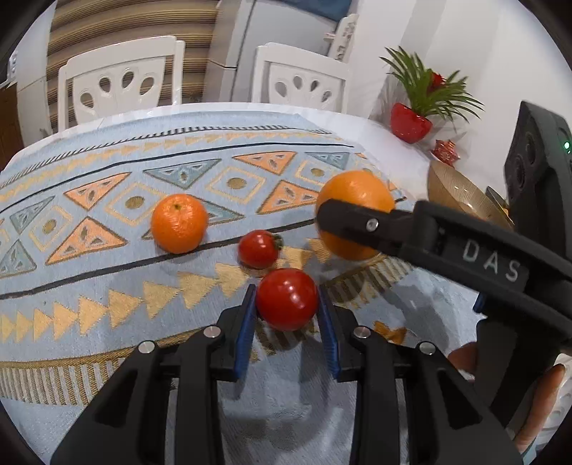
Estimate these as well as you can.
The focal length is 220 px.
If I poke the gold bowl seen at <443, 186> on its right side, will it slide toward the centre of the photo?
yes
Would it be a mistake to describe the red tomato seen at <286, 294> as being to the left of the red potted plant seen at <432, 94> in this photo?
no
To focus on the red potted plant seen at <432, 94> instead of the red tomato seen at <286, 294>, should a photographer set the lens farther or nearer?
farther
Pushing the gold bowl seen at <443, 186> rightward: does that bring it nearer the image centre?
no
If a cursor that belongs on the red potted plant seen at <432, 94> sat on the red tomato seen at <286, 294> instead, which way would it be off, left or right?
left
